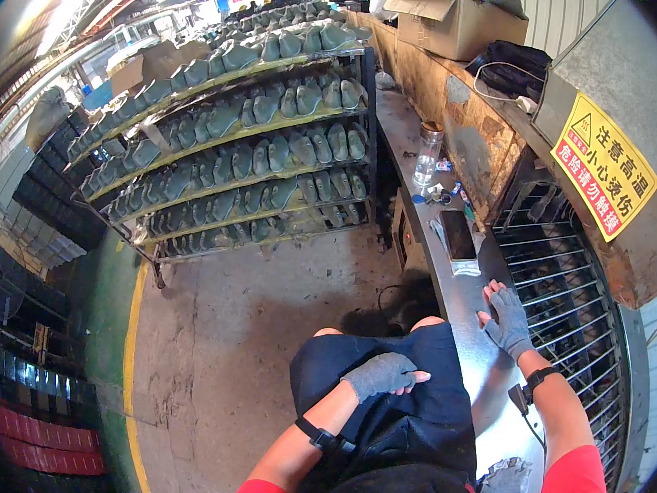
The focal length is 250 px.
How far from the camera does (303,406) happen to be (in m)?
0.434

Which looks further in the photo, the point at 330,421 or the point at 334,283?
the point at 334,283

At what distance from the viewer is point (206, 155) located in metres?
1.112

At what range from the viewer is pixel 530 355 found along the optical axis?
36.0 cm

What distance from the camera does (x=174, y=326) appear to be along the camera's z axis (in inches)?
50.77

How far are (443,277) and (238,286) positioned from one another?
116.0cm

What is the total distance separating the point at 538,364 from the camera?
32.3 cm

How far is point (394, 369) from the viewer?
42.0 centimetres

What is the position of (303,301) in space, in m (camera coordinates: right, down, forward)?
(-0.132, 0.286, 1.294)

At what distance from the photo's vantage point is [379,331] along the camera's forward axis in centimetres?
114.3

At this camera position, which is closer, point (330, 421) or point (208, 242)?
point (330, 421)

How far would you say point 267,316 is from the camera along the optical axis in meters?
1.282

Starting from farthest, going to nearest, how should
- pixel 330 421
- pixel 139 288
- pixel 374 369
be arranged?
1. pixel 139 288
2. pixel 374 369
3. pixel 330 421

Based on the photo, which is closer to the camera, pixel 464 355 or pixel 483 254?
pixel 464 355

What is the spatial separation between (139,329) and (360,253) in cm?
157.5

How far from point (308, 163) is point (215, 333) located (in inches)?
40.14

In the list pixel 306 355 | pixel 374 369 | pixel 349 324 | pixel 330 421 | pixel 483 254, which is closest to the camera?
pixel 330 421

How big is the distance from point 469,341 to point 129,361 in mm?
1891

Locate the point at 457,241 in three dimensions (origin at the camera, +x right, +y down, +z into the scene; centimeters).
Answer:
(46.4, -2.0, 83.0)

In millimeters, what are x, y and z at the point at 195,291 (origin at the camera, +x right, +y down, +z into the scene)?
(-817, 274, 1385)

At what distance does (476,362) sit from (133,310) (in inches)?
78.01

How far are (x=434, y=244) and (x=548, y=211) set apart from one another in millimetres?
383

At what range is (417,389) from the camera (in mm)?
435
